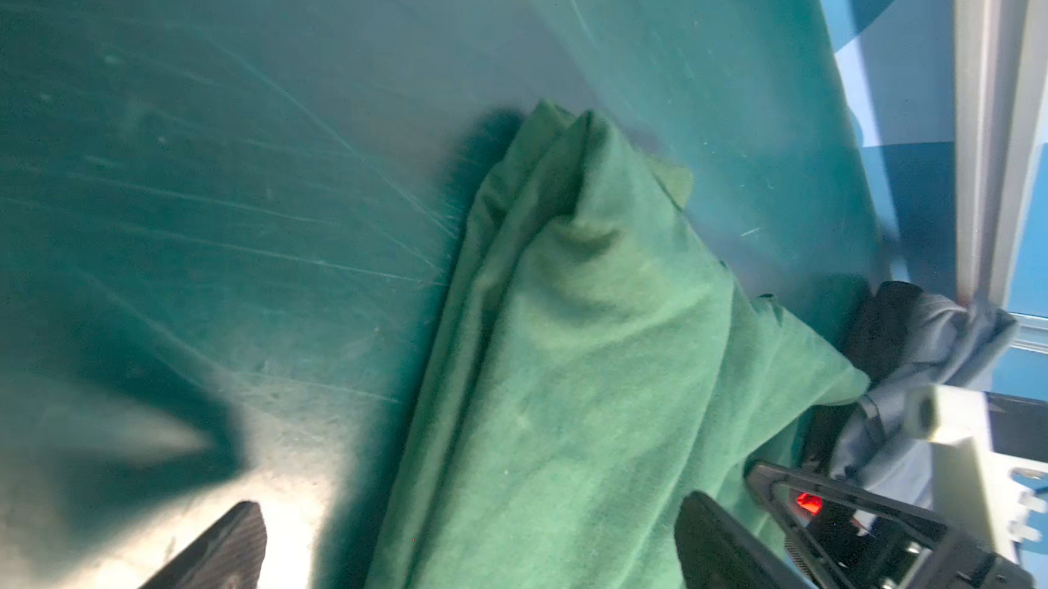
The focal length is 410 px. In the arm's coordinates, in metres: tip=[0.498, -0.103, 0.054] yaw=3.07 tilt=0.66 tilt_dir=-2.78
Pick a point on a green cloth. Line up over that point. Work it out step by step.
Green cloth: at (612, 376)
Spot straight below the gripper: (390, 419)
Error right in the picture ≈ 0.067 m
Error up in the picture ≈ 0.006 m
Picture right, in the arm's axes = (cos(yaw), sin(yaw)) = (cos(3.07), sin(3.07)) = (-0.997, 0.072)
Picture up, in the arm's axes = (-sin(yaw), cos(yaw)) = (-0.072, -0.997)
Move = error right · picture right + error up · picture up = 0.067 · (-0.997, 0.072) + 0.006 · (-0.072, -0.997) = (-0.067, -0.001) m
New position = tip + move = (0.498, -0.103) + (-0.067, -0.001) = (0.431, -0.104) m
Distance to move = √((-0.067)² + (-0.001)²) = 0.067 m
Lined up to begin with (within 0.02 m)? 0.067 ≥ 0.02, so no
